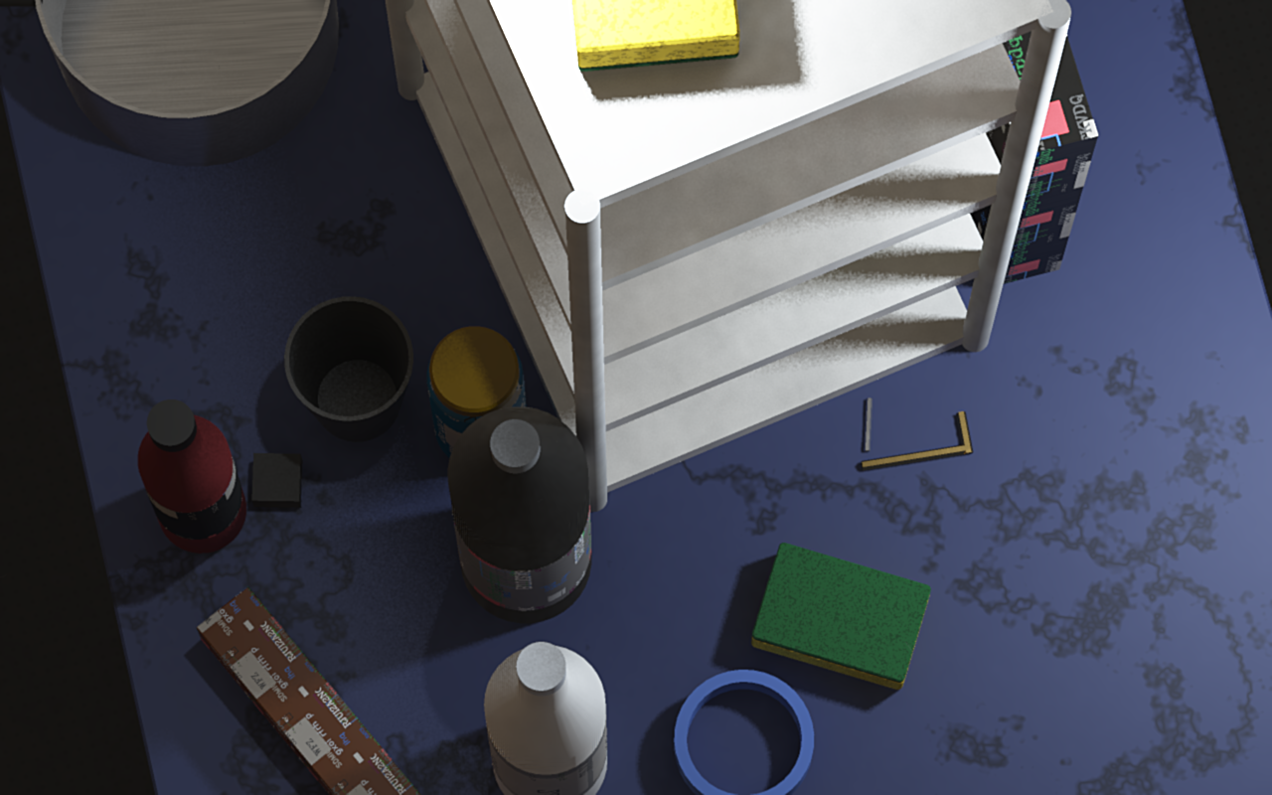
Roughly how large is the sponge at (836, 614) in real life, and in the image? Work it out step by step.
Physical size ≈ 10.4 cm
Opposite edges: (765, 593), (916, 638)
Size in the image = √((916 - 765)² + (638 - 593)²) = 158 px
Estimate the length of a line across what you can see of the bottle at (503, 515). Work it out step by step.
Physical size ≈ 8.6 cm
Opposite edges: (453, 518), (589, 510)
Size in the image = √((589 - 453)² + (518 - 510)²) = 136 px
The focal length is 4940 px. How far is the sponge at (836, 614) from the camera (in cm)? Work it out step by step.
Depth = focal length · physical size / size in the image = 4940 · 10.4 / 158 = 325.2 cm
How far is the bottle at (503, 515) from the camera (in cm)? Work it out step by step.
Depth = focal length · physical size / size in the image = 4940 · 8.6 / 136 = 312.4 cm
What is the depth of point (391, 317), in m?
3.247
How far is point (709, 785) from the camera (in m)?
3.247
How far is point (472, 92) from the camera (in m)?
3.039
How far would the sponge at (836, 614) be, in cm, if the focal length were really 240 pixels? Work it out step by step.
Depth = focal length · physical size / size in the image = 240 · 10.4 / 158 = 15.8 cm
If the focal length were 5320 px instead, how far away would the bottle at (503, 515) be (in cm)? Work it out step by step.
Depth = focal length · physical size / size in the image = 5320 · 8.6 / 136 = 336.4 cm
